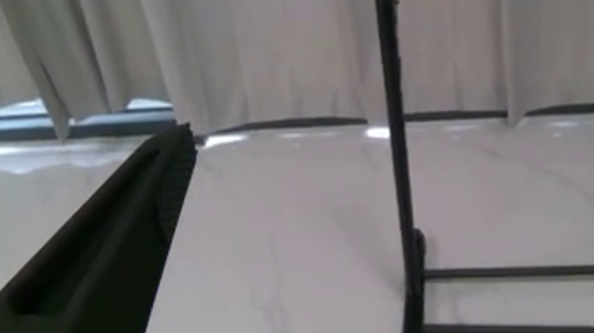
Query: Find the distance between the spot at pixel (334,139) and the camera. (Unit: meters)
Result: 1.64 meters
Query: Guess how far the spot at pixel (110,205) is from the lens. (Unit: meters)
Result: 0.18 meters
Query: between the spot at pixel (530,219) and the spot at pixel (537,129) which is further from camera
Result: The spot at pixel (537,129)
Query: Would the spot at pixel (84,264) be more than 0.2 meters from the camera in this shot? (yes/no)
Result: No
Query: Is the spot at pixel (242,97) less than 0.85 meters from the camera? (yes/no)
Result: No
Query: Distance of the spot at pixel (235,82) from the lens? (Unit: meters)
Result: 1.70 meters
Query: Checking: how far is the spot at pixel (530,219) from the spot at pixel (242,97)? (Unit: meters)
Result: 0.91 meters
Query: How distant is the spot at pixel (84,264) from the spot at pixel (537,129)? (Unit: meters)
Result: 1.55 meters
